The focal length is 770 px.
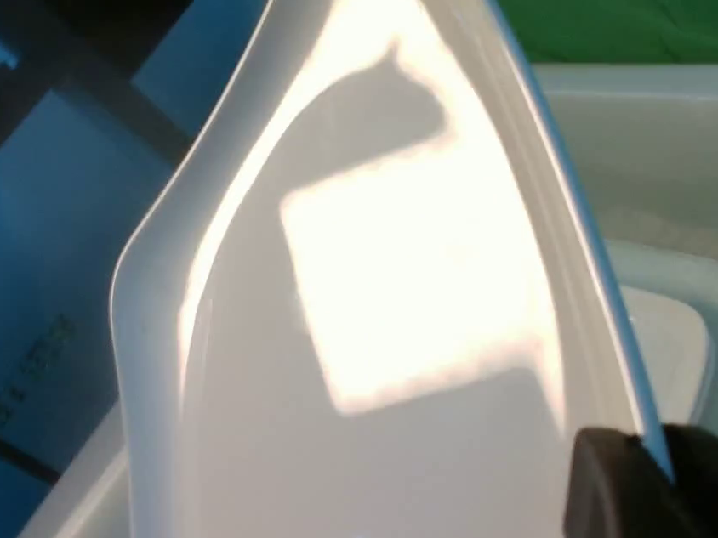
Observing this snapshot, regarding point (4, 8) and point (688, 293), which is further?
point (4, 8)

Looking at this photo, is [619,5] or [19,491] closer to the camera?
[619,5]

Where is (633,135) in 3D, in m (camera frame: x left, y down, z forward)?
(-0.172, -0.084, 0.486)

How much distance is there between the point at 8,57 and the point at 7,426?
352 millimetres

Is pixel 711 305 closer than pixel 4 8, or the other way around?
pixel 711 305

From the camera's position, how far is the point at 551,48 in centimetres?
53.8

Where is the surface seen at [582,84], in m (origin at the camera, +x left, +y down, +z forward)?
(-0.146, -0.120, 0.507)

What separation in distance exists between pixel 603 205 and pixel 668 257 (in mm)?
60

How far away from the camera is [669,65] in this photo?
1.562ft

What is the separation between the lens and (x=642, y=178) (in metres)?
0.51

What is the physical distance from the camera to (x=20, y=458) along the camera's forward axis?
776 mm

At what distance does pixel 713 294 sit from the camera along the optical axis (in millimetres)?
529

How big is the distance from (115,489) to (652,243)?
424 mm

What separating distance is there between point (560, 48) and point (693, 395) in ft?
0.81

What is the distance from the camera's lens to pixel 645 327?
51.2 centimetres

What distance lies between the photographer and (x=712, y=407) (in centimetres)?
48.4

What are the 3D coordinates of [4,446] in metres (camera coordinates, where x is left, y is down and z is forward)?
(0.351, 0.176, 0.767)

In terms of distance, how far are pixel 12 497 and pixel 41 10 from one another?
18.52 inches

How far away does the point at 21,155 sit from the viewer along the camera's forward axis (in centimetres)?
71.5

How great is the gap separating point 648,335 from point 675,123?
0.14m

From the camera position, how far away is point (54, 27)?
70.1cm
